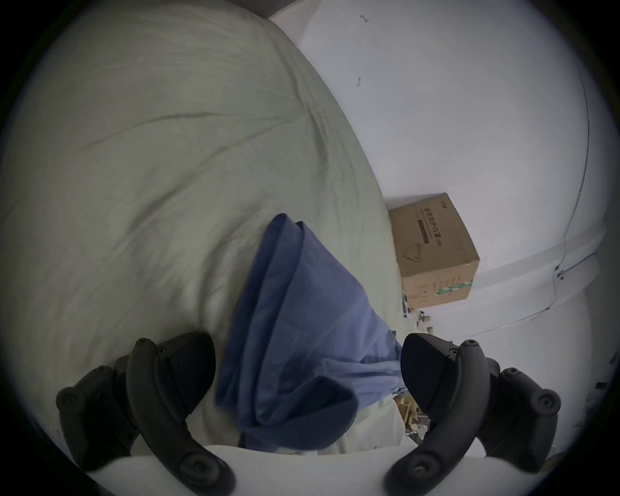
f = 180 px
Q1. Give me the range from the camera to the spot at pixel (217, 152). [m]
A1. Approximately 0.107 m

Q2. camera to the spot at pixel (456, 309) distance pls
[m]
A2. Approximately 2.353 m

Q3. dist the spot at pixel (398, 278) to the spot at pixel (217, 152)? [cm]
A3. Approximately 93.7 cm

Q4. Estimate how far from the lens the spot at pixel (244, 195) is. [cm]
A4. Approximately 12.3 cm

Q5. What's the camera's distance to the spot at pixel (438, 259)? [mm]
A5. Approximately 872 mm

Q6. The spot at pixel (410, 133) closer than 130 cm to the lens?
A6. Yes

